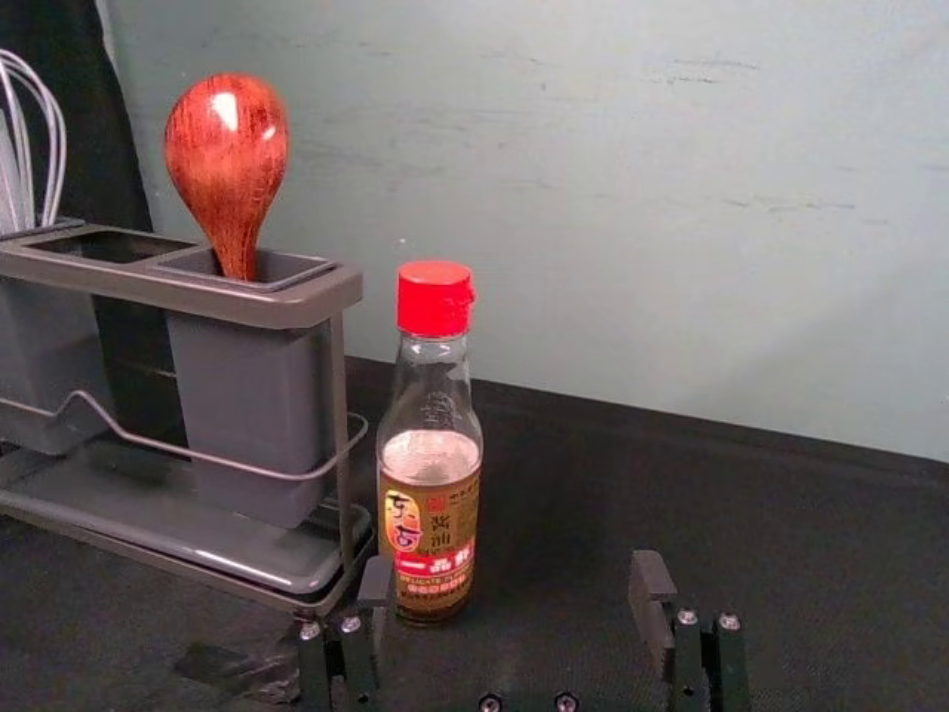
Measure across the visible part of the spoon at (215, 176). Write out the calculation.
Physical span ≈ 4.7 cm
Opposite edges: (171, 176), (282, 176)
Span in pixels = 282 − 171 = 111 px
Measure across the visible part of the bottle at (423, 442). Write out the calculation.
Physical span ≈ 4.5 cm
Opposite edges: (377, 442), (482, 442)
Span in pixels = 482 − 377 = 105 px
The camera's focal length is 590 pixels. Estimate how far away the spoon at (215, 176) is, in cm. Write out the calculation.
Distance from the camera = focal length × physical span ÷ span in pixels = 590 × 4.7 ÷ 111 = 25.0 cm
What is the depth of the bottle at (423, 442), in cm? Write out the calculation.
Distance from the camera = focal length × physical span ÷ span in pixels = 590 × 4.5 ÷ 105 = 25.3 cm
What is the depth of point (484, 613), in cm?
30.2
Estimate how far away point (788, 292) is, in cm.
70.9
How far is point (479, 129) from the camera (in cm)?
73.3
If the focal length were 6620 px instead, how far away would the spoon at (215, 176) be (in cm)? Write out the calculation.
Distance from the camera = focal length × physical span ÷ span in pixels = 6620 × 4.7 ÷ 111 = 280.3 cm
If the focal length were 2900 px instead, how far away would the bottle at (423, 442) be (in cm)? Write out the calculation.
Distance from the camera = focal length × physical span ÷ span in pixels = 2900 × 4.5 ÷ 105 = 124.3 cm
